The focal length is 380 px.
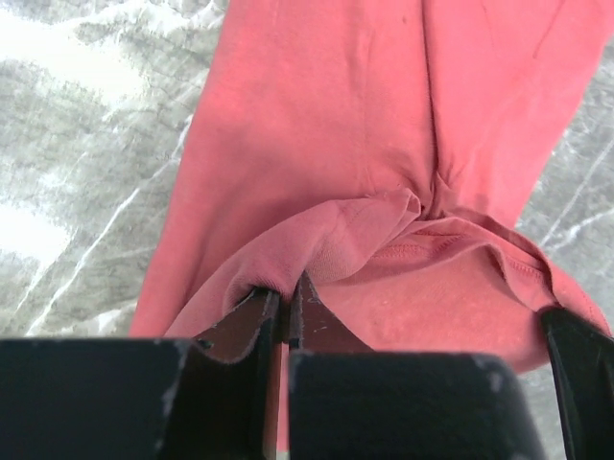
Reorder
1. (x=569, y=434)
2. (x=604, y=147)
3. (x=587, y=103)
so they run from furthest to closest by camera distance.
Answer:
(x=604, y=147) → (x=587, y=103) → (x=569, y=434)

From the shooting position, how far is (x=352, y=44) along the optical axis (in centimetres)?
20.7

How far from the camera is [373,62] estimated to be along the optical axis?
21.5cm

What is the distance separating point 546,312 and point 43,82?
278 millimetres

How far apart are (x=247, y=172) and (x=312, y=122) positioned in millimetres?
46

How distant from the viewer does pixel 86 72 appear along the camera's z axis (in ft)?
0.551

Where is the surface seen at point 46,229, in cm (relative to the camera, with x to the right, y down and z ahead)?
(-12.4, -0.1, 17.8)

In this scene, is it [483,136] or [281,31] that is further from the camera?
[483,136]

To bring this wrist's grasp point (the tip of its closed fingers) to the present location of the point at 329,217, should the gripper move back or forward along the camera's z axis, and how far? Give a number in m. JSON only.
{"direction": "forward", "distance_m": 0.023}

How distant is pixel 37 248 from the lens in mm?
179

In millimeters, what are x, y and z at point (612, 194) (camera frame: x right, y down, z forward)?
(289, -36, 350)

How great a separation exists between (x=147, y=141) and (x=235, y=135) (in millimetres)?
44

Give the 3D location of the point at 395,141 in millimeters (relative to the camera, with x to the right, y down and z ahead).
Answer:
(55, -56, 229)

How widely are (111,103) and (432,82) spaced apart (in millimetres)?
180

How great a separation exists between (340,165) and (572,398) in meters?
0.171

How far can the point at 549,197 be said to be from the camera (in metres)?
0.315

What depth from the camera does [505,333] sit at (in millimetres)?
224

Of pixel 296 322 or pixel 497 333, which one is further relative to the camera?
pixel 497 333

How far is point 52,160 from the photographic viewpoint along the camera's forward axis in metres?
0.172

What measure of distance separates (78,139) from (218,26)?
87 millimetres

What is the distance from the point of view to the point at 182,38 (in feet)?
0.588

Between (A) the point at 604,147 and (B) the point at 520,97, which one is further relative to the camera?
(A) the point at 604,147

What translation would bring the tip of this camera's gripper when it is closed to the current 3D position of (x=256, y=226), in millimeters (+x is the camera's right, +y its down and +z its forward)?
(-22, -21, 64)

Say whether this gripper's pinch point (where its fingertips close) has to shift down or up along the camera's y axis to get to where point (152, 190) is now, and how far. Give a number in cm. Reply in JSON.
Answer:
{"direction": "up", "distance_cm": 3.9}

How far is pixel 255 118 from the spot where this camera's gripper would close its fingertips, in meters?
0.094

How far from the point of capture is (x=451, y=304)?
22.6cm

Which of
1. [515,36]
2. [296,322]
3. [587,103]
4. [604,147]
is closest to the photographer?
[296,322]
